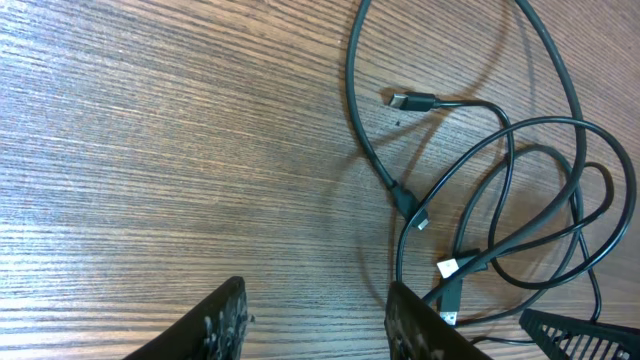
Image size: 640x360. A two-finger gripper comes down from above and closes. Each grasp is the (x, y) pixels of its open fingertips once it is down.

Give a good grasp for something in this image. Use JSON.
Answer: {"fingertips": [[456, 238], [486, 266]]}

